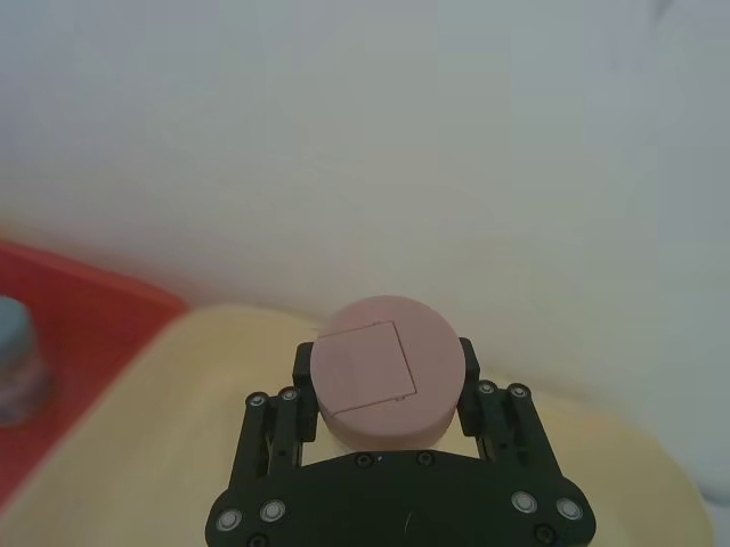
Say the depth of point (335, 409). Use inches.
approximately 5.6 inches
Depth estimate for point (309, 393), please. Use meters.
approximately 0.151 meters
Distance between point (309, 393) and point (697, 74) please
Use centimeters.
approximately 19.6 centimeters
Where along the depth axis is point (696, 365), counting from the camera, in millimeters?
approximately 254 millimeters
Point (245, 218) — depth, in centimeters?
approximately 31.0 centimeters
